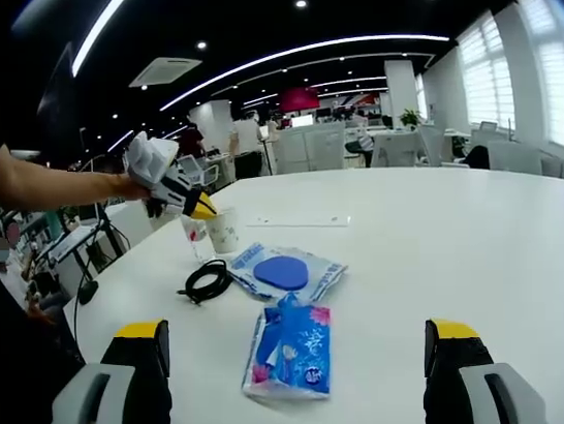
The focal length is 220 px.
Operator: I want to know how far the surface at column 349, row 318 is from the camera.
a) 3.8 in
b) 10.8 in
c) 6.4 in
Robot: b
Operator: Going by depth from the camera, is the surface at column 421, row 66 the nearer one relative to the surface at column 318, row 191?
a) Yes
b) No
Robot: b
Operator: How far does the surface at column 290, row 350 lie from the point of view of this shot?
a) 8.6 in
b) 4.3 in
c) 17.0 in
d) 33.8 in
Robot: a
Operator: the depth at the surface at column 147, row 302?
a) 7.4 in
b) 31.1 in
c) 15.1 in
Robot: c
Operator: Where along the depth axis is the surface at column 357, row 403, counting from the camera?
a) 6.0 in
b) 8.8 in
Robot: a
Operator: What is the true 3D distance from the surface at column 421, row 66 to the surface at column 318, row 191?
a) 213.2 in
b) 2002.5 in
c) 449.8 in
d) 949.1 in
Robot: a
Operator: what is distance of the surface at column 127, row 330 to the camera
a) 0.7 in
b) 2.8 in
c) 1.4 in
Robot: b
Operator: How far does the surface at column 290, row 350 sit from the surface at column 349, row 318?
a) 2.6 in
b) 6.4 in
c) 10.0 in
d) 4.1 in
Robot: d
